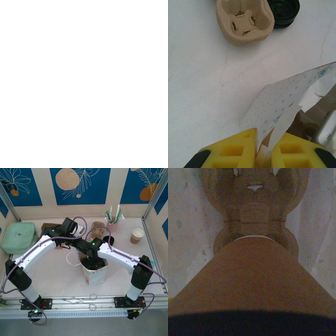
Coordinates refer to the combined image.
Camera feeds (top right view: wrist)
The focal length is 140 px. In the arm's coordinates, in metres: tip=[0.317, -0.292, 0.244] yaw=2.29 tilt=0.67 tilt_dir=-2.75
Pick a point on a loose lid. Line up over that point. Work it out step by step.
Loose lid: at (282, 10)
Where the gripper would land: (262, 135)
Gap right in the image ≈ 0.104 m
Gap up in the image ≈ 0.255 m
Image right, in the arm's axes = (cos(yaw), sin(yaw)) = (cos(2.29), sin(2.29)) = (-0.659, 0.752)
Image up, in the arm's axes = (-sin(yaw), cos(yaw)) = (-0.752, -0.659)
Move = gap right × image right + gap up × image up = 0.104 × (-0.659, 0.752) + 0.255 × (-0.752, -0.659) = (-0.260, -0.090) m
New position = tip + move = (0.317, -0.292) + (-0.260, -0.090) = (0.057, -0.382) m
Distance to move = √((-0.260)² + (-0.090)²) = 0.275 m
Lined up before the move (within 0.02 m)? 0.275 ≥ 0.02, so no
